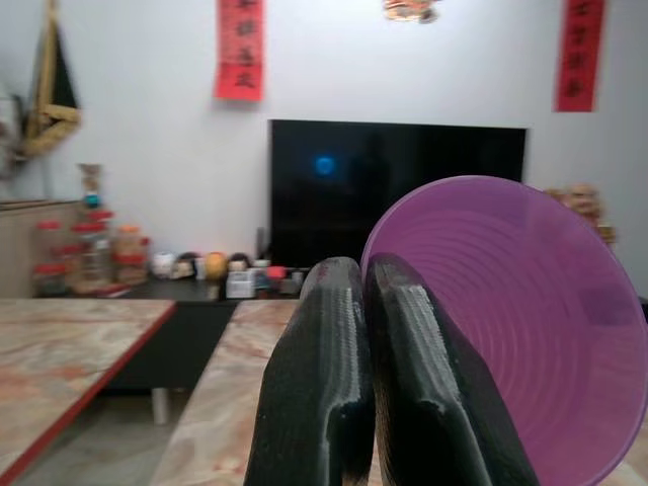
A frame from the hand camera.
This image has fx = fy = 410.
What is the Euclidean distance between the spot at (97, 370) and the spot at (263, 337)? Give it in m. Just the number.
0.270
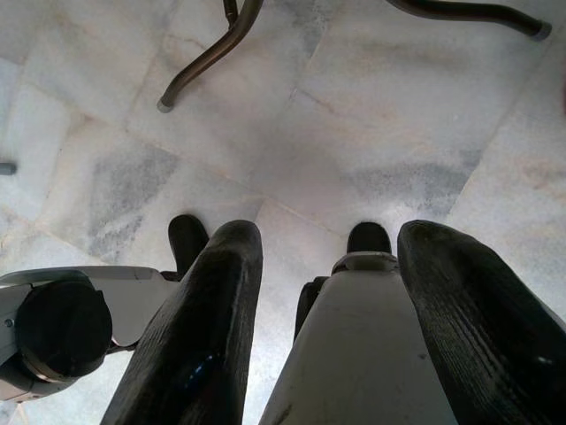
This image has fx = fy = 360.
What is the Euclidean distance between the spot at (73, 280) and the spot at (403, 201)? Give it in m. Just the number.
0.477
